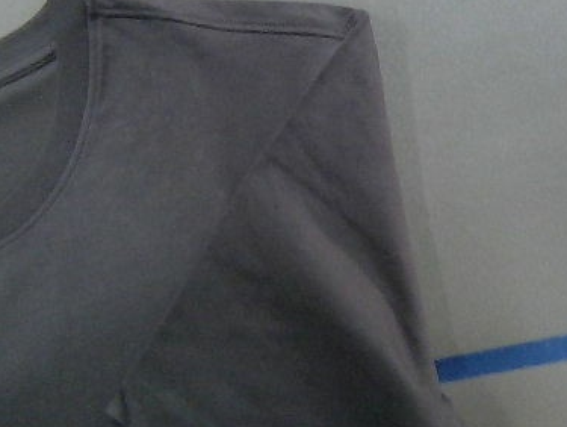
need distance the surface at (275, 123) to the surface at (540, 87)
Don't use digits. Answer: Five inches.
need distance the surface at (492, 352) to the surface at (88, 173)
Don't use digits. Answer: Eight inches.
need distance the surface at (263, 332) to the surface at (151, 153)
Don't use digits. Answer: Four inches.
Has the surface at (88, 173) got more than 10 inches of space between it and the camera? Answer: Yes.
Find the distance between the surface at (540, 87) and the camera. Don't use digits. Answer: Eleven inches.
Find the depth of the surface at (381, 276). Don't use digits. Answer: Twelve inches.
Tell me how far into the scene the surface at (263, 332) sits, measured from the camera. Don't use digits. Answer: Twelve inches.
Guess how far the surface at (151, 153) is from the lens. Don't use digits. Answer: Thirteen inches.
